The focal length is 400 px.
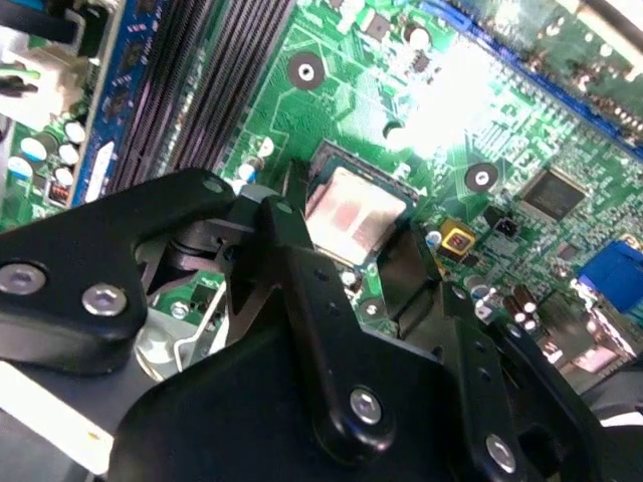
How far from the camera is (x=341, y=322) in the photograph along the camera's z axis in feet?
0.258

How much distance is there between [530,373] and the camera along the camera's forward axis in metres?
0.107

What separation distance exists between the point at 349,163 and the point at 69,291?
0.100 m

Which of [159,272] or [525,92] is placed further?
[525,92]

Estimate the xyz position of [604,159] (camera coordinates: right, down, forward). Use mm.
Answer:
(105, -29, 145)

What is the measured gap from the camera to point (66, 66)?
0.370ft

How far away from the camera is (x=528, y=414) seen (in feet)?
0.341

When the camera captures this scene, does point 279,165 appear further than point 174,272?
Yes

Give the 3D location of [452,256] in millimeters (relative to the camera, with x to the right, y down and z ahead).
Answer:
(56, 8, 167)

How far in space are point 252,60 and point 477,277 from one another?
0.125 m

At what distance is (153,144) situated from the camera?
0.136m

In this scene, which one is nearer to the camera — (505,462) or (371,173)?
(505,462)

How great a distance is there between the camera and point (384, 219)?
15.4 cm

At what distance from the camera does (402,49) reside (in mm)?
125

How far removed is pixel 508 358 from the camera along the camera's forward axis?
0.113m

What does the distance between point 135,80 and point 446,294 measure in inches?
4.46

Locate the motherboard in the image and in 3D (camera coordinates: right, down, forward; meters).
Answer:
[452, 84], at (0.044, -0.051, 0.131)

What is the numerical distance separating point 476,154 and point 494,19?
5.9 centimetres
